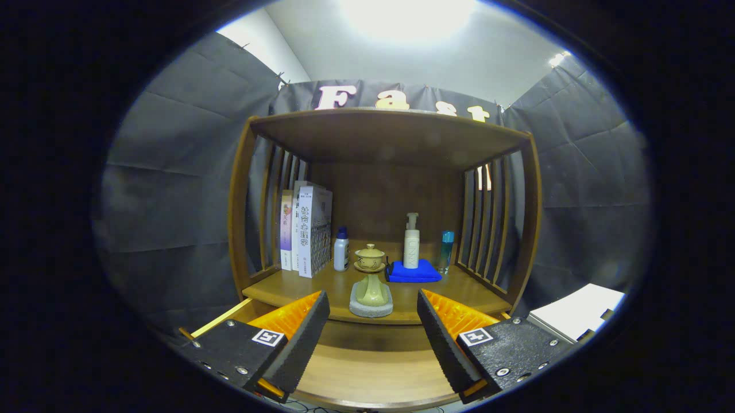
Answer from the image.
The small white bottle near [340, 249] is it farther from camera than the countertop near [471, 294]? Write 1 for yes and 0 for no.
1
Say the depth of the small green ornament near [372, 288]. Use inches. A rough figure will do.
11 inches
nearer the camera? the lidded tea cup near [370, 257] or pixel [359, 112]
Pixel [359, 112]
